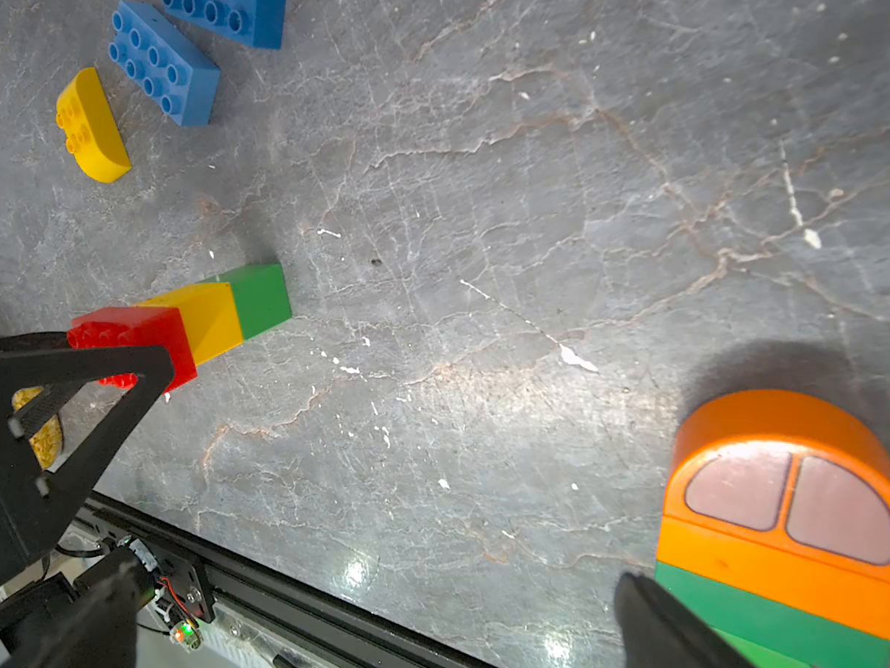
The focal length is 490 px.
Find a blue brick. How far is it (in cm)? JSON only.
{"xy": [164, 63], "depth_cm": 26.4}
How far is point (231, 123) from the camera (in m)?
0.28
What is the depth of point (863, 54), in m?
0.14
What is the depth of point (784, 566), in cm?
15.9
